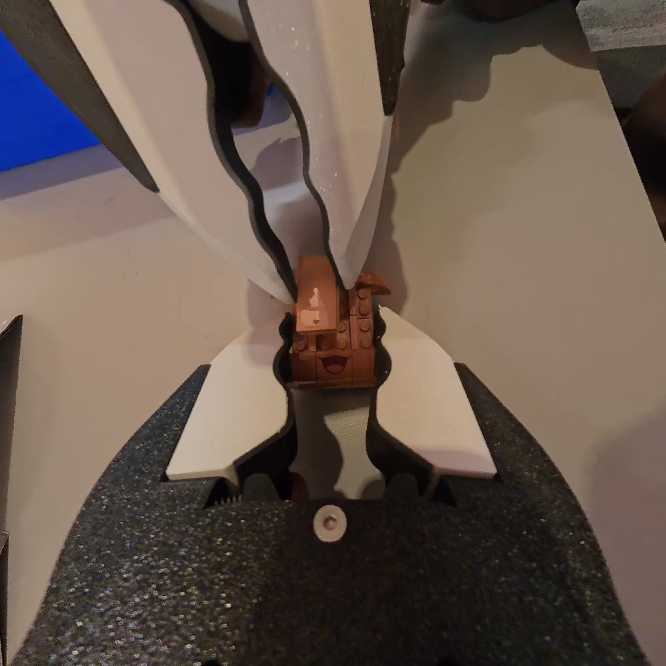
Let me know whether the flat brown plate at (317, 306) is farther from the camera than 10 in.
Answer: nope
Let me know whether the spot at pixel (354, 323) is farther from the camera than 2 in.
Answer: yep
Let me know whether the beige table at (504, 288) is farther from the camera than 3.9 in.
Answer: yep
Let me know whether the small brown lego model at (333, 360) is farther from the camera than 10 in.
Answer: nope
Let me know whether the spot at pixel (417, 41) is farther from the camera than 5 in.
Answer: yep
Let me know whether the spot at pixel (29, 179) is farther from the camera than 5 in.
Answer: yep
